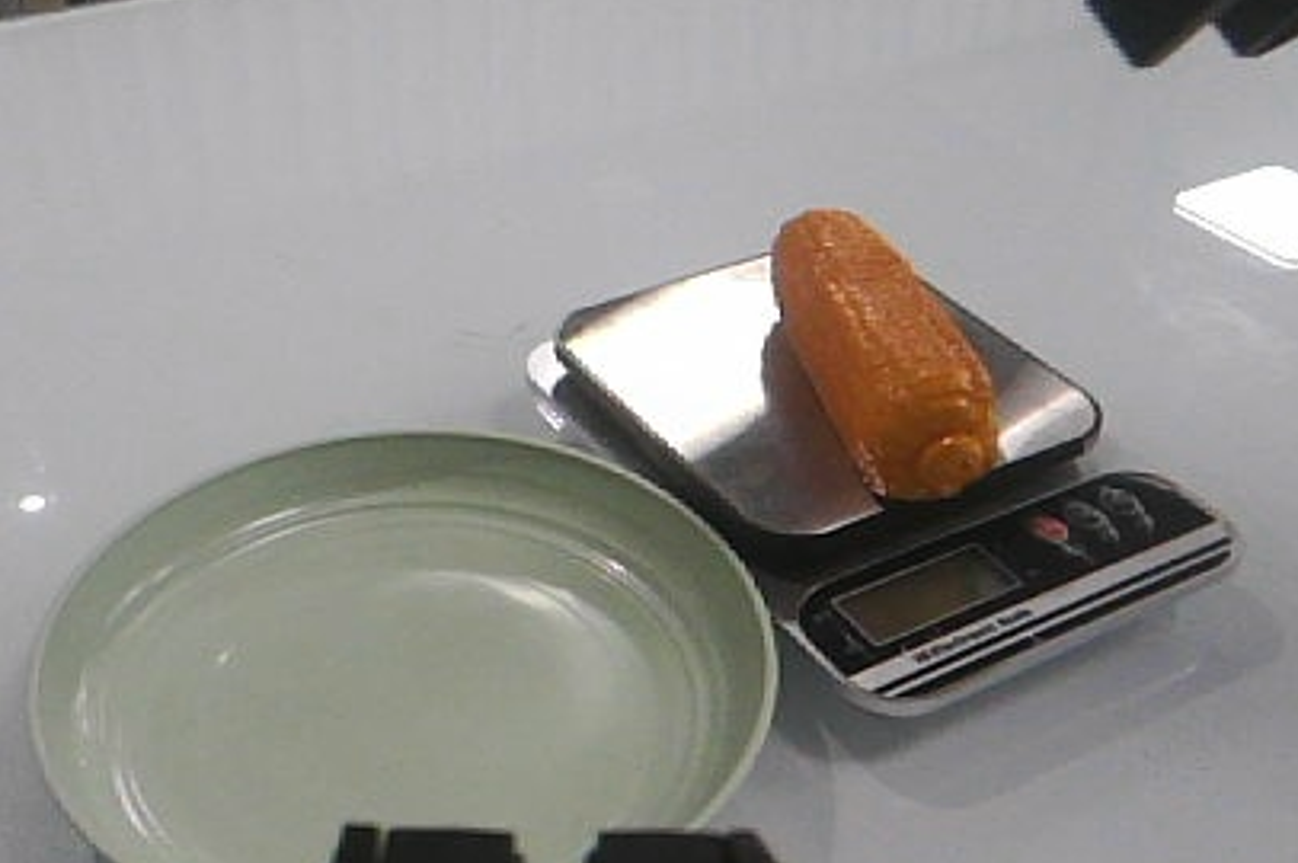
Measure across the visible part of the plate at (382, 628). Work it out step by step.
Actual span ~ 19.3 cm
Opposite edges: (34, 705), (771, 652)
Span in the image = sqrt((771 - 34)**2 + (705 - 652)**2) = 739 px
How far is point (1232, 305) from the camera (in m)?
0.623
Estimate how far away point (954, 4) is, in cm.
87.3
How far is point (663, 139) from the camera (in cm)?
73.8
